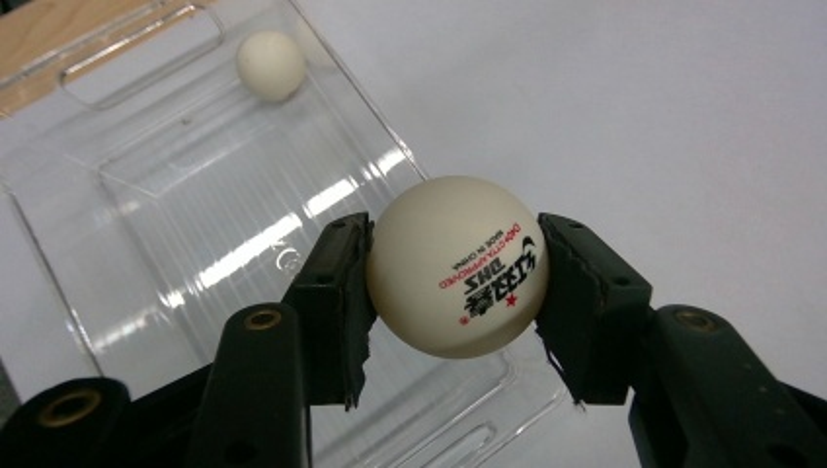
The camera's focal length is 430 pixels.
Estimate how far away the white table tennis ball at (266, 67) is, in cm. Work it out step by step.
Real size ≈ 3.8 cm
Opposite edges: (247, 87), (293, 42)
Size in pixels = sqrt((293 - 247)^2 + (87 - 42)^2) = 64 px
Depth = focal length * real size / size in pixels = 430 * 3.8 / 64 = 25.5 cm
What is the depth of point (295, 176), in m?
0.264
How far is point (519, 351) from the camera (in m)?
0.245
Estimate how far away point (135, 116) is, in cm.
27.0
